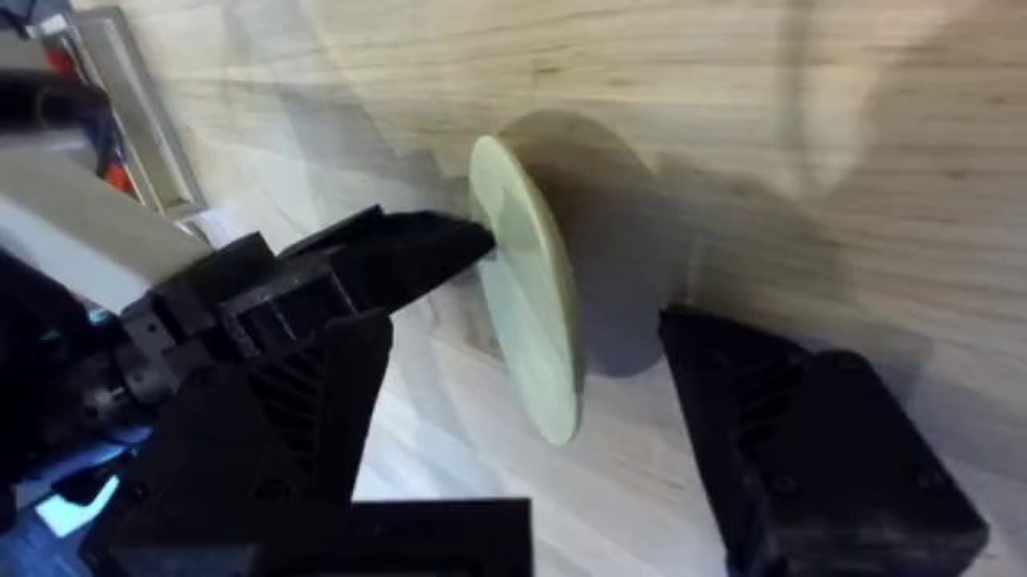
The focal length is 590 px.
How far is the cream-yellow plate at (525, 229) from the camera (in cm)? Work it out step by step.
Actual size ≈ 10.4 cm
Edge pixels: (491, 136), (568, 441)
Apparent size = sqrt((568 - 491)^2 + (441 - 136)^2) = 315 px
Distance from the camera = focal length * actual size / apparent size = 590 * 10.4 / 315 = 19.5 cm
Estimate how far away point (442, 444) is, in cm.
41.4
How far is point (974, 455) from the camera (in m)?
0.15
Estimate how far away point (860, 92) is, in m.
0.14
